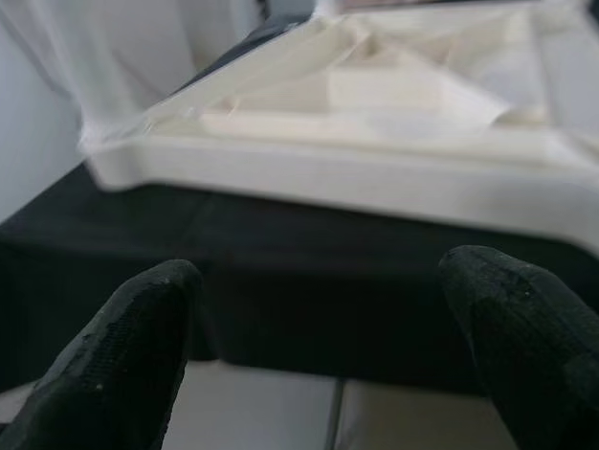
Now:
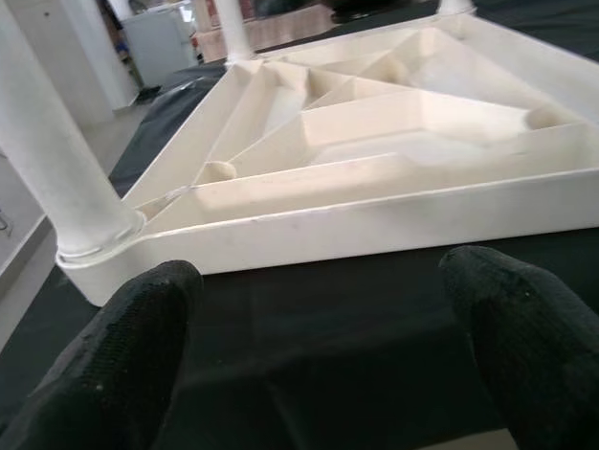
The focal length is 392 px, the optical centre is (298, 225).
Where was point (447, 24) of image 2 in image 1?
[545, 13]
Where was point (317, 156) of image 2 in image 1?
[329, 111]
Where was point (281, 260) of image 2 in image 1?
[234, 183]
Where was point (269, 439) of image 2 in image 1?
hidden
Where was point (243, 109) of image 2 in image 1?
[291, 59]
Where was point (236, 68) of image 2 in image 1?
[318, 19]
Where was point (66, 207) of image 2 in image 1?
[89, 100]
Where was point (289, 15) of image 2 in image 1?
out of view
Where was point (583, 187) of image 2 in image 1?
[487, 185]
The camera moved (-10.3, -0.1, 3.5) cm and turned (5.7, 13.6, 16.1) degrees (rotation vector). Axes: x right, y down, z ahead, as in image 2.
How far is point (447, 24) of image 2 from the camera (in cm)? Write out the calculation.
Same point in image 1: (545, 13)
Lens distortion: small
Without the rotation = (545, 13) rotated by (-5.7, -13.6, -16.1) degrees = (371, 38)
Disparity in x = 371 - 447 = -76 px
Pixels from centre = 371 - 298 = 73 px
Depth = (focal length * move right - pixels from centre * move ahead) / disparity = (392 * (-10.3) - 73 * 3.5) / (-76) = (-4037.6 - 255.5) / (-76) = -4293.1 / (-76) = 56.5 cm
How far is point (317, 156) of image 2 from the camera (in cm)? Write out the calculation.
Same point in image 1: (329, 111)
Lens distortion: small
Without the rotation = (329, 111) rotated by (-5.7, -13.6, -16.1) degrees = (209, 159)
Disparity in x = 209 - 317 = -108 px
Pixels from centre = 209 - 298 = -89 px
Depth = (focal length * move right - pixels from centre * move ahead) / disparity = (392 * (-10.3) - (-89) * 3.5) / (-108) = (-4037.6 - (-311.5)) / (-108) = -3726.1 / (-108) = 34.5 cm
